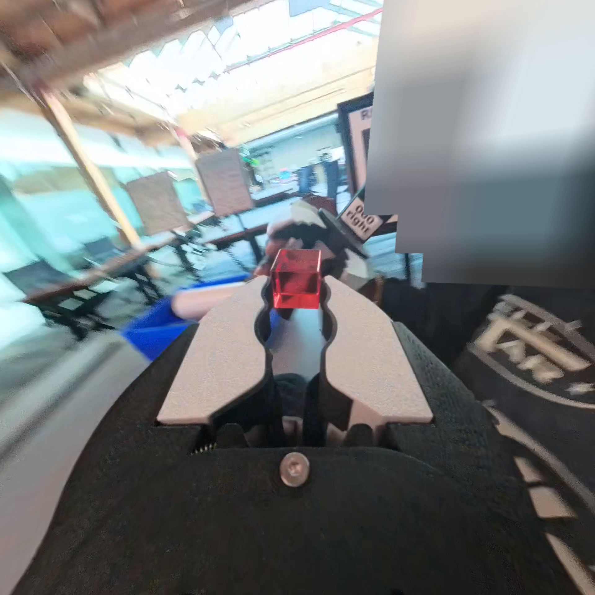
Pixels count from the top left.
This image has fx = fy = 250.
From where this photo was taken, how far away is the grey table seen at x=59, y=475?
36 centimetres.
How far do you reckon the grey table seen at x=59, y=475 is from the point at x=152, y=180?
143 centimetres.
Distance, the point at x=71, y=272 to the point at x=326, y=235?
297 centimetres.
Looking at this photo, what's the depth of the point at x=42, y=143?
457 centimetres.
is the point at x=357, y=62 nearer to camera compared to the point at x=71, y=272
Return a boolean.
False
